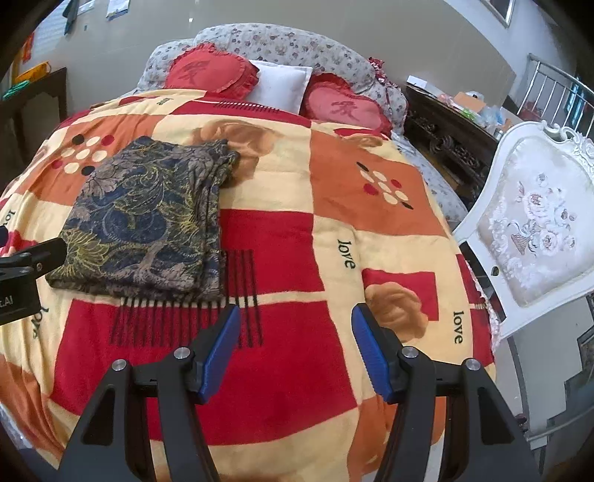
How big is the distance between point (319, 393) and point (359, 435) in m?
0.063

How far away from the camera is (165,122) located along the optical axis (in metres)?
0.343

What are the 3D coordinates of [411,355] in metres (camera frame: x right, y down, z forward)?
(0.042, 0.040, 0.071)

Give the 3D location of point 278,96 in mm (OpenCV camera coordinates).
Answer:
(-72, -588, 739)

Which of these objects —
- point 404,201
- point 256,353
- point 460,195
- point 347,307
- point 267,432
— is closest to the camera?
point 267,432

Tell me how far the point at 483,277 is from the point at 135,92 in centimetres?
156.0

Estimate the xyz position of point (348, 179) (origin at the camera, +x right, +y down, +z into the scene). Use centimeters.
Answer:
(9.4, -12.6, 39.5)

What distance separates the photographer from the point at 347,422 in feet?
0.528

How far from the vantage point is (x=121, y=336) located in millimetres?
153

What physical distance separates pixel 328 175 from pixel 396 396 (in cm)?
37.2

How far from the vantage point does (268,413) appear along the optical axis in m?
0.150

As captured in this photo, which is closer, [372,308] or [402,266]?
[372,308]

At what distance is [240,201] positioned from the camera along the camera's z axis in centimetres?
29.9

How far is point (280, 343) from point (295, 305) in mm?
46

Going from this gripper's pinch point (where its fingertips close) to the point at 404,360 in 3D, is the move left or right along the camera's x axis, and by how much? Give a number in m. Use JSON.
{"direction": "right", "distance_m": 0.037}

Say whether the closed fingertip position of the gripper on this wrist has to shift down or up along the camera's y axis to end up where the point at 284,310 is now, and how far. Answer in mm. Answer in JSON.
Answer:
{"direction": "down", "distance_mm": 25}

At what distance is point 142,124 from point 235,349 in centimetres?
44.8

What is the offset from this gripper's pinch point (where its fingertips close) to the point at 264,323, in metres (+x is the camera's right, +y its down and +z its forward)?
(-0.031, 0.033, 0.076)

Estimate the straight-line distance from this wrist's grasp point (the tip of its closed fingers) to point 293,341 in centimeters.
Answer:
8.9

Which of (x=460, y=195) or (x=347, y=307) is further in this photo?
(x=460, y=195)

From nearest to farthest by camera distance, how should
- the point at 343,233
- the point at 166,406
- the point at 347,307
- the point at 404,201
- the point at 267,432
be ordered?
1. the point at 166,406
2. the point at 267,432
3. the point at 347,307
4. the point at 343,233
5. the point at 404,201

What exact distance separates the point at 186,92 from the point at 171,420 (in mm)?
716

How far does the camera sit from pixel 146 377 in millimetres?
61

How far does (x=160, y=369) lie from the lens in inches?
2.42

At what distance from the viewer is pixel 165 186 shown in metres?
0.233

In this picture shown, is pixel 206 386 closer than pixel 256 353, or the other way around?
pixel 206 386

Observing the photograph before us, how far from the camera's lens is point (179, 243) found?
0.211m
